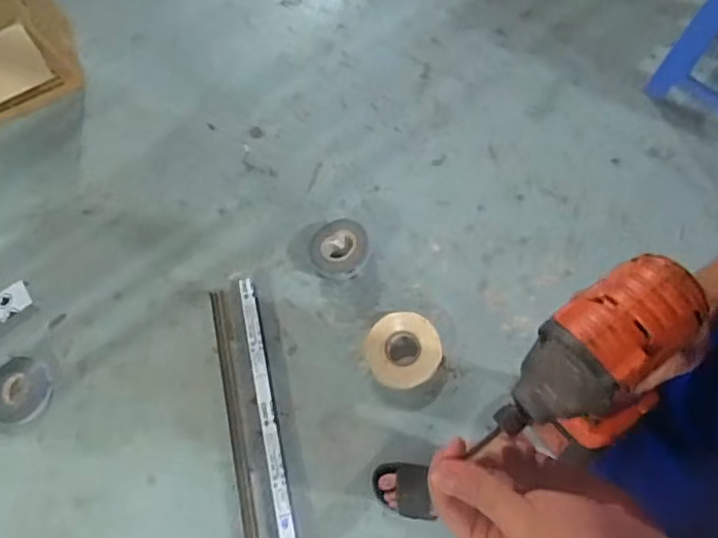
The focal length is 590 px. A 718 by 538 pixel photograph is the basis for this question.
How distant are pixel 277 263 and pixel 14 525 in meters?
0.91

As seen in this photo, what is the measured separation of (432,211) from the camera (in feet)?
5.06

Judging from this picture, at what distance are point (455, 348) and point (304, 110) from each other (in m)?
0.82

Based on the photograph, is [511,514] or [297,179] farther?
[297,179]

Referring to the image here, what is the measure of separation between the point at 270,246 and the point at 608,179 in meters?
0.89

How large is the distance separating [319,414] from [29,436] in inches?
29.61

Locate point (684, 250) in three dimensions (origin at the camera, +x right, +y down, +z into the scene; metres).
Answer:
(0.745, -0.042, 1.340)

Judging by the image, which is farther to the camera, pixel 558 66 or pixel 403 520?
pixel 558 66

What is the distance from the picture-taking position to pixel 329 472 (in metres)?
1.38

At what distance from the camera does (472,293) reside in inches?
57.30

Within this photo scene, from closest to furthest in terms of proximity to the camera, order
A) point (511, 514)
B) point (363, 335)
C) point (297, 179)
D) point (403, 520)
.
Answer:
point (511, 514)
point (403, 520)
point (363, 335)
point (297, 179)

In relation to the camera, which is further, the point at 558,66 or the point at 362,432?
the point at 558,66

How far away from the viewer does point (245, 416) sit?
145.0 centimetres

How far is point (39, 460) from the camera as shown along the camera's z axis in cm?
150.2

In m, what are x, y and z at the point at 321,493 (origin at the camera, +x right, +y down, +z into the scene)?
(-0.086, 0.518, 1.368)

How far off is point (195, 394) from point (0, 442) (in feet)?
1.65

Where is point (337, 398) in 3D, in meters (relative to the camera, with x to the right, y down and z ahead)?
(-0.051, 0.313, 1.432)

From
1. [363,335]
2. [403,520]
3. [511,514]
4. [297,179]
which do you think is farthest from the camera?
[297,179]

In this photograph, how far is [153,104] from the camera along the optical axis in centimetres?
177.1

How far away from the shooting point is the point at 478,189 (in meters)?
1.53

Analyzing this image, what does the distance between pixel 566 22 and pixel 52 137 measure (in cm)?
156.7

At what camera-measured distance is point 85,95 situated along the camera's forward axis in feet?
6.08

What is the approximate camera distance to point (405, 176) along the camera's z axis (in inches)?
61.94
